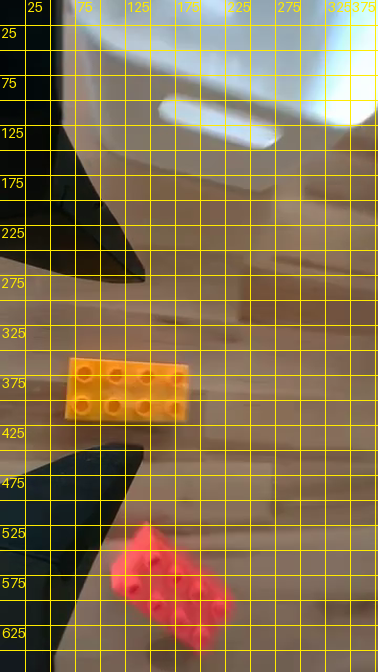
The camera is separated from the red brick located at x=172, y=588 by 17 cm.
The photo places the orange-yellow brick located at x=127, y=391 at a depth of 18 cm.
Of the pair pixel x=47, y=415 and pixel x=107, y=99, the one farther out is pixel x=47, y=415.
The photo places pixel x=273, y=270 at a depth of 22 cm.
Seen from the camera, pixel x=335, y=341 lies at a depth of 23 cm.
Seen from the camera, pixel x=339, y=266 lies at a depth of 24 cm.
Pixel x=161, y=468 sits 20 cm from the camera.
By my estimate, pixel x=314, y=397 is 23 cm from the camera.
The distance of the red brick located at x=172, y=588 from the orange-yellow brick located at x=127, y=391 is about 10 cm.
